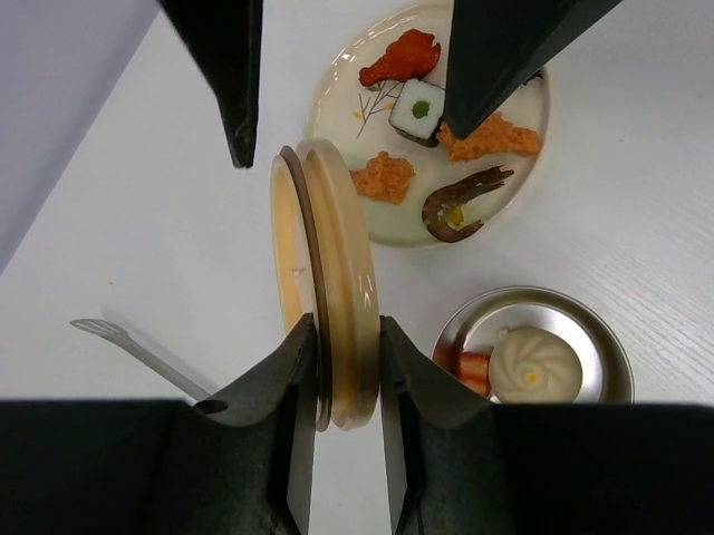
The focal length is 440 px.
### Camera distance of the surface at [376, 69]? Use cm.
About 36.2 centimeters.

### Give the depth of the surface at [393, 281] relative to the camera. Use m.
Looks like 0.364 meters.

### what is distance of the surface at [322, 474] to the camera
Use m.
Approximately 0.375 meters.

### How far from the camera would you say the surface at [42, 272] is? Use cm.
The depth is 57.5 centimeters.

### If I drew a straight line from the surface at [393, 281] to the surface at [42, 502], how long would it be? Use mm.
roughly 339 millimeters

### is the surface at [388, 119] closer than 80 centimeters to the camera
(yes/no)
Yes

